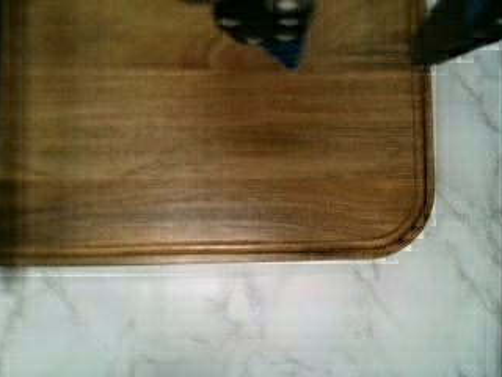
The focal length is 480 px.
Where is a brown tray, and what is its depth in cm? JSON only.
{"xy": [189, 154], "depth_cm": 37.3}
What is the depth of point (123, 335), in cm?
36.9
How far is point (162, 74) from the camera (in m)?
0.377
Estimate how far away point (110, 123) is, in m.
0.370
